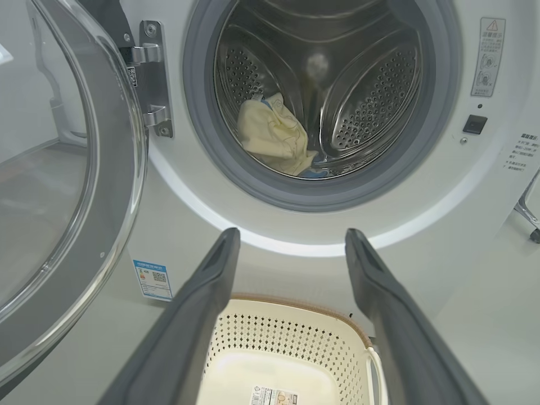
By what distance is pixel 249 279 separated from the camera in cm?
50.8

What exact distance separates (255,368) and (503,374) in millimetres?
509

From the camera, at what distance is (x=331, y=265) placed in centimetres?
45.3

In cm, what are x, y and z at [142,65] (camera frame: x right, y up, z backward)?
(-14.3, 15.4, -31.3)

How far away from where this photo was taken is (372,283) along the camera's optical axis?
0.245ft

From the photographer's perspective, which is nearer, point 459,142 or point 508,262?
point 459,142

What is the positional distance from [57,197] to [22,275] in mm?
73

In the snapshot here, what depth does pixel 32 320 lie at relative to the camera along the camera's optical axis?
21.7cm

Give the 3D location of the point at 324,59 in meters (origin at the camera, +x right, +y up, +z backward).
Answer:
(0.113, 0.295, -0.549)

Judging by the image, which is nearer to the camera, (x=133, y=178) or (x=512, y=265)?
(x=133, y=178)

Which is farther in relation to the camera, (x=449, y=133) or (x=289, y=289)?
(x=289, y=289)

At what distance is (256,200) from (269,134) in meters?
0.127

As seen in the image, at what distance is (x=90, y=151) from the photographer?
0.274 meters

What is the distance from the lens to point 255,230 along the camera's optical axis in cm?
46.4

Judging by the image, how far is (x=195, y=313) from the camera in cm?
7.3

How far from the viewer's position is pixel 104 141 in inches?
10.80

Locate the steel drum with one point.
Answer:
[371,96]

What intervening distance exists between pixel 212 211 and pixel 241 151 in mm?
108
